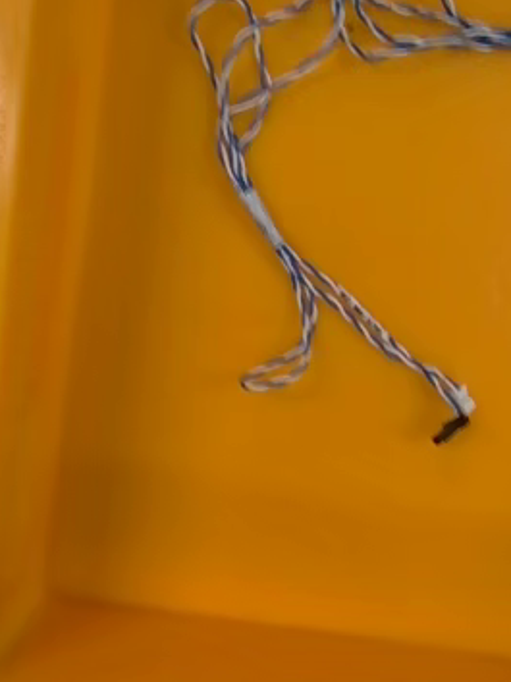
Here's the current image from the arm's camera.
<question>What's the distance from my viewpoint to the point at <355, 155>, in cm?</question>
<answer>25.3</answer>
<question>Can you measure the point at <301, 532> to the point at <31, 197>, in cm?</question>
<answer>14.0</answer>
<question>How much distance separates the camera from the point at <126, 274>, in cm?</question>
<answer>25.5</answer>
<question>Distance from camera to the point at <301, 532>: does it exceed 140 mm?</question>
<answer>Yes</answer>
